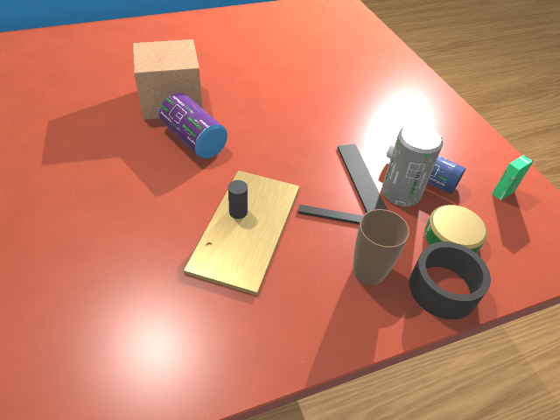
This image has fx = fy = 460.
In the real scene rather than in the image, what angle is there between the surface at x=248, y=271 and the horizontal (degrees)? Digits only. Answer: 0
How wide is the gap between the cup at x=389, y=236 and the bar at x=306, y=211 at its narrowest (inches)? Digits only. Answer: 2.4
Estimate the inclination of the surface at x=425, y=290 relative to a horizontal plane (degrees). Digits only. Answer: 89
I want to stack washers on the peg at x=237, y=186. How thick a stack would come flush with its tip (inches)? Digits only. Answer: 2.2
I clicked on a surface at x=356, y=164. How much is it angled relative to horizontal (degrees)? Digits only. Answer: 0
